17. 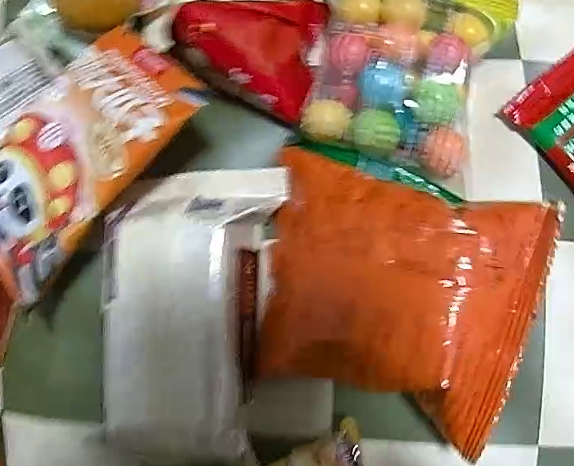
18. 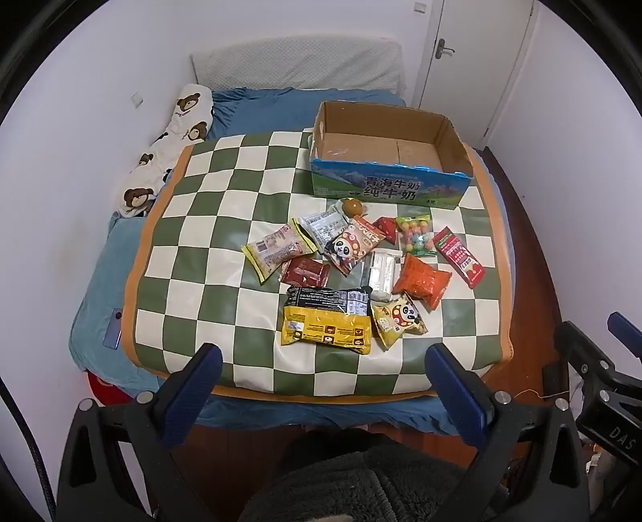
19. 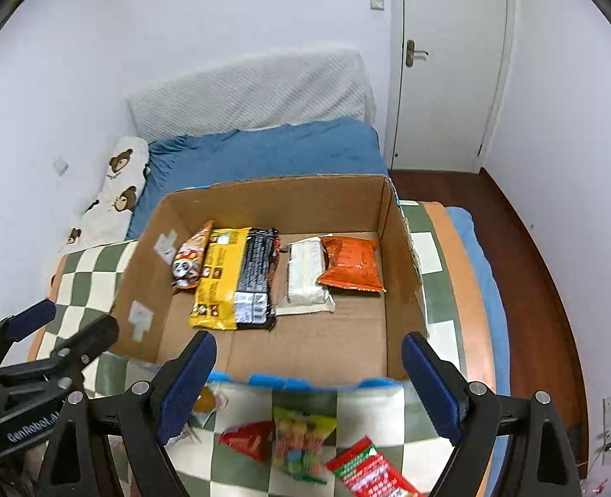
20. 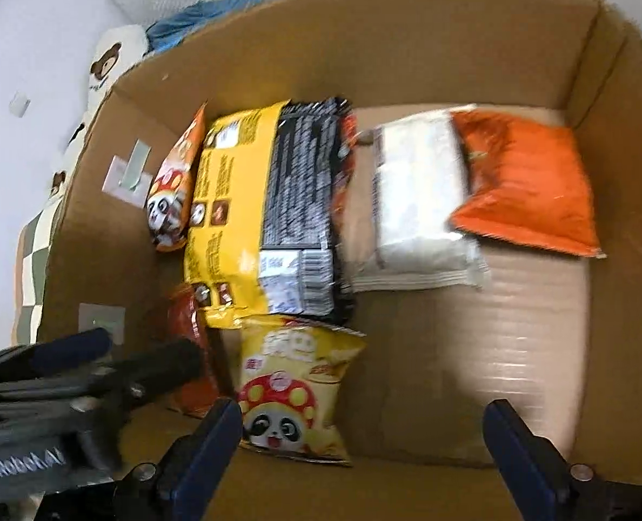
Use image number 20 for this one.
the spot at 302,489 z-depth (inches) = 5
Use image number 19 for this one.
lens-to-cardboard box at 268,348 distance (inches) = 12
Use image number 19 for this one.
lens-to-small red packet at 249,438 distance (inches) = 9
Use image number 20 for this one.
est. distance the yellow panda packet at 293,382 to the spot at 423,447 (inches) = 3
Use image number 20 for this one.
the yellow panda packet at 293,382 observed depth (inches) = 6
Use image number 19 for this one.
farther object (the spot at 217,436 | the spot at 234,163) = spot at 234,163
